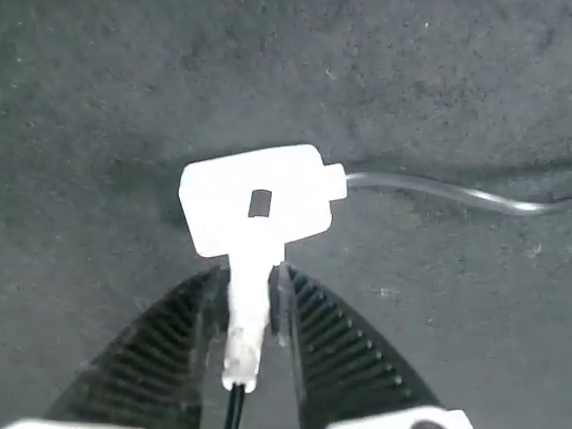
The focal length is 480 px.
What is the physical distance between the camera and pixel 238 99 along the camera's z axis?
0.550 feet

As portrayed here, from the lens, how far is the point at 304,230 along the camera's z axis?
17.5cm

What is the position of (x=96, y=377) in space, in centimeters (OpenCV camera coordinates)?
(-3.5, 3.0, 8.8)

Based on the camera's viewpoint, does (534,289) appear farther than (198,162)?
Yes

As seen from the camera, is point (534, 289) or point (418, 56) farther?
point (534, 289)

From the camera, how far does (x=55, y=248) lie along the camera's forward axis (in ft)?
0.604

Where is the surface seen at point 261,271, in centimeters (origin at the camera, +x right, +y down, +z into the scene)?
(-0.7, 1.6, 13.2)

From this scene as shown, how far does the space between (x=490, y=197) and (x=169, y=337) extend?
0.153 metres

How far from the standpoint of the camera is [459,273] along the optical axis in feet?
0.744

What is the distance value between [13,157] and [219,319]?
0.100 meters

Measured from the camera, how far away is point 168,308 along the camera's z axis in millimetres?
111

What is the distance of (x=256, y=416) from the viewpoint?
9.96 inches

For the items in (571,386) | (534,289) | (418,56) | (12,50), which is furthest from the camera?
(571,386)

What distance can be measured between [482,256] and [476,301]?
2.8 centimetres

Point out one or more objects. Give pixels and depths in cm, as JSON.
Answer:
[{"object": "table", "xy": [471, 63], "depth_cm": 17.6}, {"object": "socket block", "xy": [254, 196], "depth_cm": 15.6}, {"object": "white plug", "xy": [243, 328], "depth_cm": 12.5}]

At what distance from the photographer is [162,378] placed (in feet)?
0.297

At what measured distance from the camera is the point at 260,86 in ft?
0.548

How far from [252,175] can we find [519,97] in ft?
0.355
